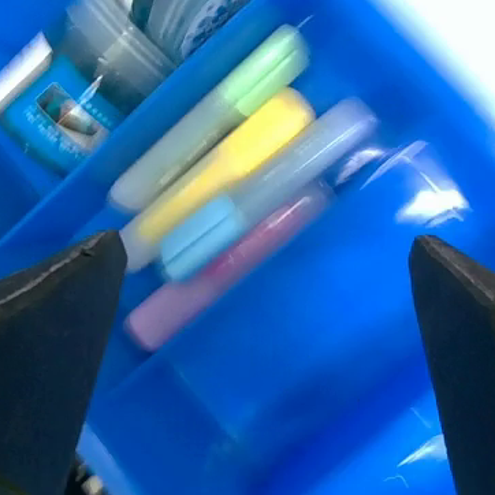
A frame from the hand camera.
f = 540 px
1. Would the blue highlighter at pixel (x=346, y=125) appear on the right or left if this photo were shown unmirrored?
right
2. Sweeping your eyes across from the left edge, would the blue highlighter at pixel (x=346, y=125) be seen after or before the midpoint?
after
